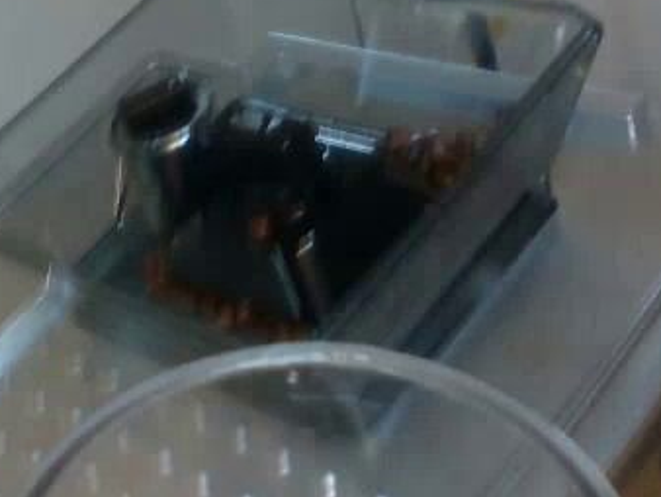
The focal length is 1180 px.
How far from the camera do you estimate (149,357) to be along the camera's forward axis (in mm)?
361

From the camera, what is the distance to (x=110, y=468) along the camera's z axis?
0.11 m

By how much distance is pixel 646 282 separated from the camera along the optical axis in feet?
1.09

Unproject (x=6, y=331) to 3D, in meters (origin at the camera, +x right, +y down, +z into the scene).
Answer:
(-0.106, 0.027, 0.383)

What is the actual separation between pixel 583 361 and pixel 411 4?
14.1cm

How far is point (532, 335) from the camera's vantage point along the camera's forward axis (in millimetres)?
329

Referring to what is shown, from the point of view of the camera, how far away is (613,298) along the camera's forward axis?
331 millimetres

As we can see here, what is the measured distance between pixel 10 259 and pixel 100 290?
0.05 m

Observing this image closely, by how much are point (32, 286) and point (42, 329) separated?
0.80 inches

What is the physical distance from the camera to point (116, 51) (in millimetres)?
448

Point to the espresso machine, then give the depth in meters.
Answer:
[644, 314], 0.323 meters

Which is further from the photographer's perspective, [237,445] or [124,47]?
[124,47]

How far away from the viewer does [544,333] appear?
32.8 centimetres

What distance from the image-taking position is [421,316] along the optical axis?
32.2cm

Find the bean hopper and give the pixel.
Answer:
[18,186]

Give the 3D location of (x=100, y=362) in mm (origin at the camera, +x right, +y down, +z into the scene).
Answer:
(-72, 36, 366)
